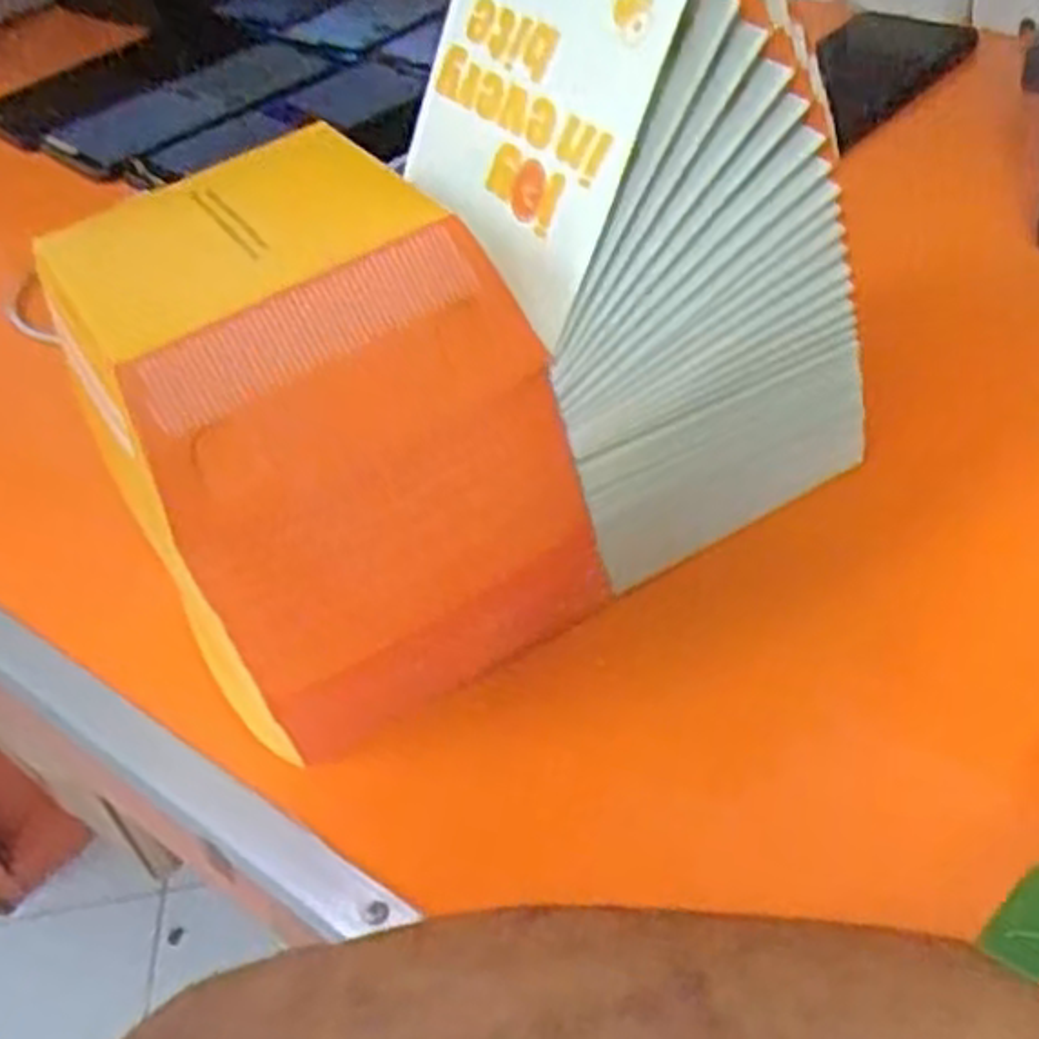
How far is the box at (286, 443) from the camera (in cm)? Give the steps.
Opposite edges: (204, 169), (463, 682)
Real span ≈ 16.4 cm
Apparent span = √((463 − 204)² + (682 − 169)²) = 575 px
Focal length ≈ 1250 px
Depth = focal length × real span ÷ apparent span = 1250 × 16.4 ÷ 575 = 35.7 cm
